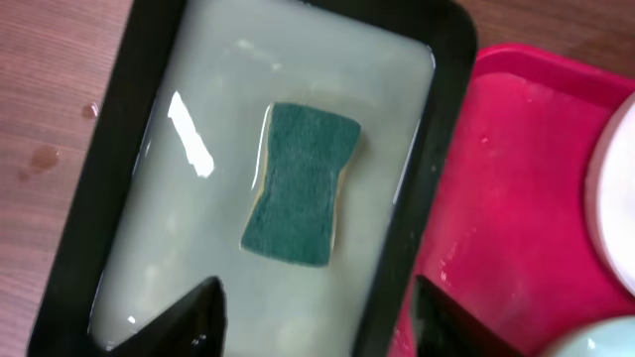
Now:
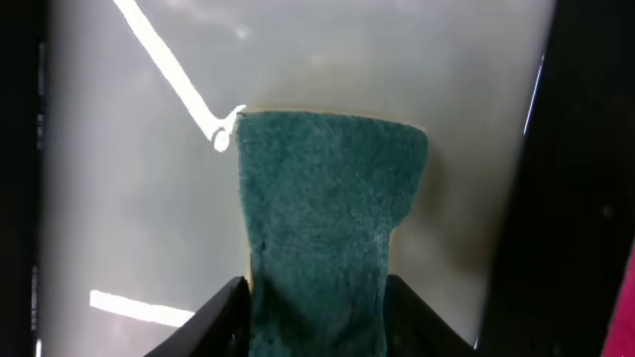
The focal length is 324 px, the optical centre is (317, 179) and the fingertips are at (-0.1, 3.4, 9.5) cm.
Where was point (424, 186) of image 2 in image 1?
[357, 151]
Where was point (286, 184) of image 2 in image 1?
[291, 138]
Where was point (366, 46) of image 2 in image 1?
[338, 78]
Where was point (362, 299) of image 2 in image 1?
[320, 204]
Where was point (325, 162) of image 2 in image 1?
[312, 130]
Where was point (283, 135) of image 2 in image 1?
[294, 115]
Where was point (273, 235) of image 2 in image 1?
[279, 165]
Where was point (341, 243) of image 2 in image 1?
[314, 171]
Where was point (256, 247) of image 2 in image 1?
[269, 171]
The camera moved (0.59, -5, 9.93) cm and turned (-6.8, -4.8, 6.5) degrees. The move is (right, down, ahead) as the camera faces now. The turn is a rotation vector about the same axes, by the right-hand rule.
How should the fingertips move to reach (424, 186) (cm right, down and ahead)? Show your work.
In image 1: (357, 151)
Lens distortion: small
Corrected for the turn = (357, 151) rotated by (6.8, 4.8, -6.5) degrees = (380, 105)
Shift in y = 105 - 186 = -81 px
Pixels from centre = 105 - 179 = -74 px
Depth = (focal length · move down - pixels from centre · move ahead) / shift = (324 · (-5) - (-74) · 9.93) / (-81) = (-1620 - (-734.82)) / (-81) = -885.18 / (-81) = 10.9 cm
Right of the camera = (x - centre x) · depth / focal length = (424 - 317) · 10.9 / 324 = 3.6 cm
Down from the camera = (y - centre y) · depth / focal length = (186 - 179) · 10.9 / 324 = 0.2 cm
Offset = (right, down, depth) - fingertips = (3.6, 0.2, 10.9) - (-0.1, 3.4, 9.5) = (3.7, -3.2, 1.4) cm
Between the fingers? no
